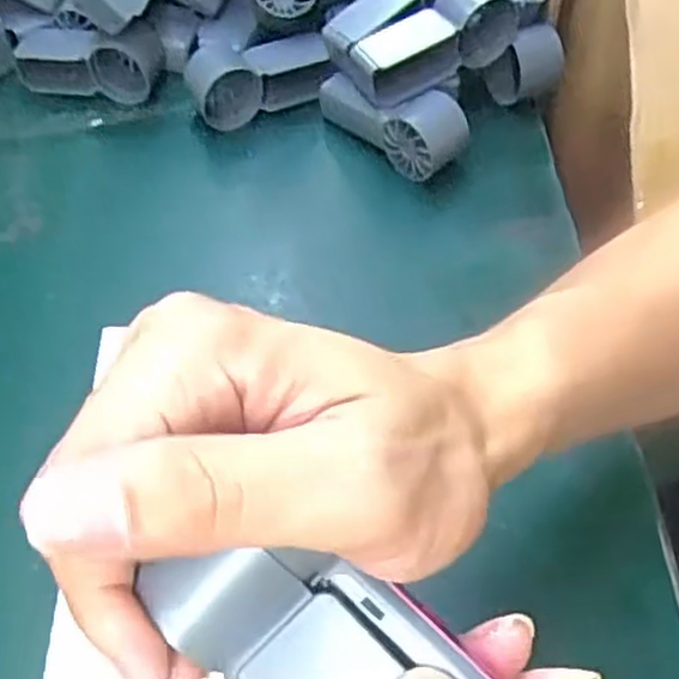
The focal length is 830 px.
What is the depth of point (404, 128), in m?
0.460
